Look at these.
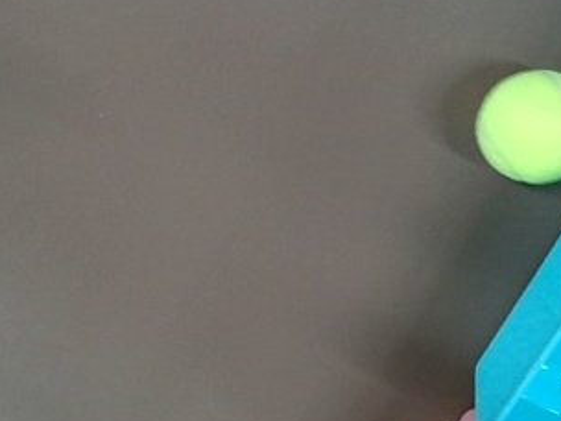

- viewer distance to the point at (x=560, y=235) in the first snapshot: 0.491 metres
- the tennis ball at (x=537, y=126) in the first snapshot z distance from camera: 0.427 metres
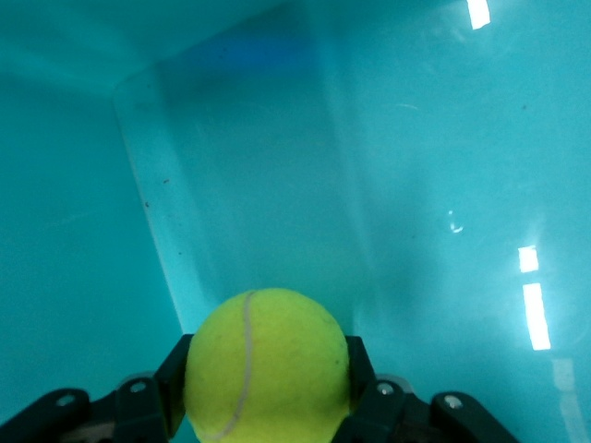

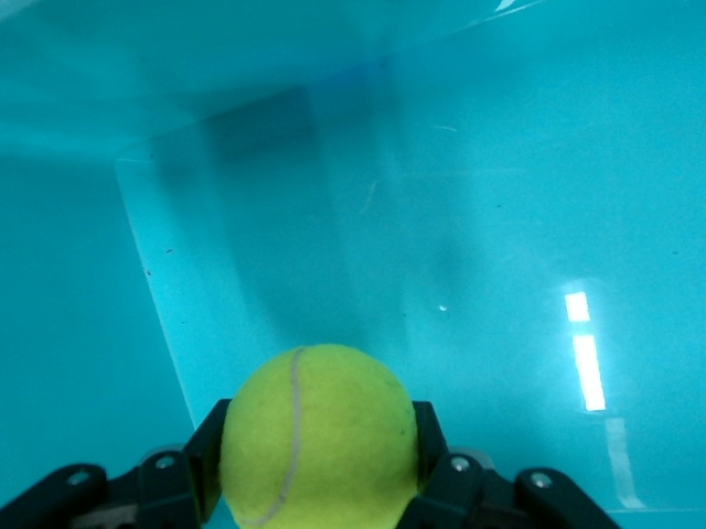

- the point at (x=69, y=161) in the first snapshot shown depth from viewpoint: 0.522 metres
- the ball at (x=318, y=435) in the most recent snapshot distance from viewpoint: 0.122 metres
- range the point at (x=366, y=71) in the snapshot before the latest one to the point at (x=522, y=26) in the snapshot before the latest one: 0.058 metres
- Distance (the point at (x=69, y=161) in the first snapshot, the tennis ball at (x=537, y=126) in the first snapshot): 0.321 metres
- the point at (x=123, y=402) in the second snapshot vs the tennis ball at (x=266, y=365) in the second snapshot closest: the point at (x=123, y=402) in the second snapshot
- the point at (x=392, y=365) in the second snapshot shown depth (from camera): 0.169 metres
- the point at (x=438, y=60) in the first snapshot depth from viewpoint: 0.467 metres
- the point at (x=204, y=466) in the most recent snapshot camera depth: 0.124 metres
